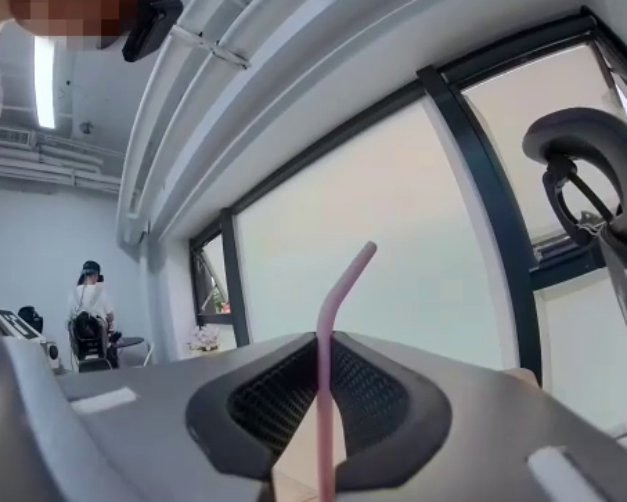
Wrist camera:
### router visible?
No

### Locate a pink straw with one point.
325,365

